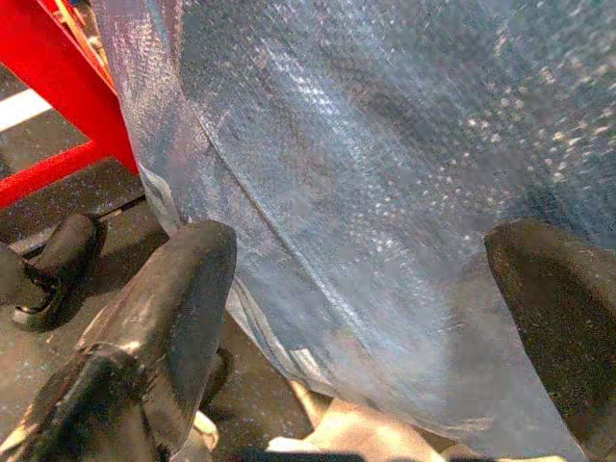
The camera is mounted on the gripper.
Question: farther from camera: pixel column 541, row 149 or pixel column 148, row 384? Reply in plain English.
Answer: Pixel column 541, row 149 is further away.

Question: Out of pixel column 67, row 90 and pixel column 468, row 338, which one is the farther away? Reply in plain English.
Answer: Pixel column 67, row 90 is further away.

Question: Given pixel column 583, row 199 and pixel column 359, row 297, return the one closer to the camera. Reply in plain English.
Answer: Going with pixel column 583, row 199.

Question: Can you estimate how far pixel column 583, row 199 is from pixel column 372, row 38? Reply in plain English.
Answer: It comes to 2.5 inches.

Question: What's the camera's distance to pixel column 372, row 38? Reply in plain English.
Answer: Its depth is about 3.8 inches.

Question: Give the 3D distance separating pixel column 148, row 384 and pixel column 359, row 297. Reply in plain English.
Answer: That's roughly 4.8 inches.

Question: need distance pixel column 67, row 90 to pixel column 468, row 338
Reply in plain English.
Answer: Estimated: 18.2 inches.

